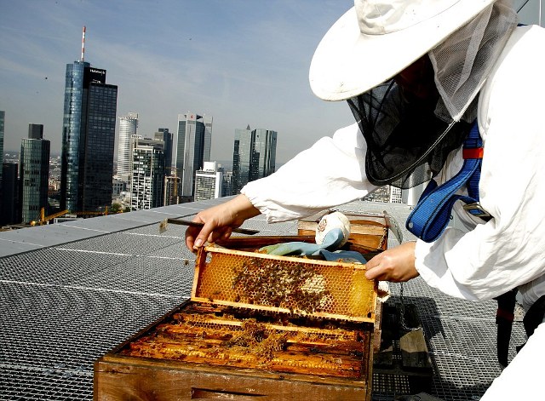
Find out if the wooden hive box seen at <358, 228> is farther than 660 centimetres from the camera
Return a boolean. false
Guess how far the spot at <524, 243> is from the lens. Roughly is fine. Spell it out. one hundred fifty-eight centimetres
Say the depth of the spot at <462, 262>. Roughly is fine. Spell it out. one hundred sixty-six centimetres
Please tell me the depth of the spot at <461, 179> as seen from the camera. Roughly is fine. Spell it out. one hundred seventy-one centimetres
